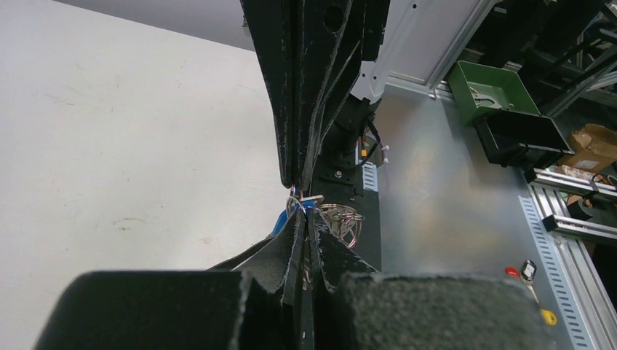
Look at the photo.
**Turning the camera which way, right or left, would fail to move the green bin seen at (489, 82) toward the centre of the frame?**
left

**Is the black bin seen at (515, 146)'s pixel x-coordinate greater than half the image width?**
yes

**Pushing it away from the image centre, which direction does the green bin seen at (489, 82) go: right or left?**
right

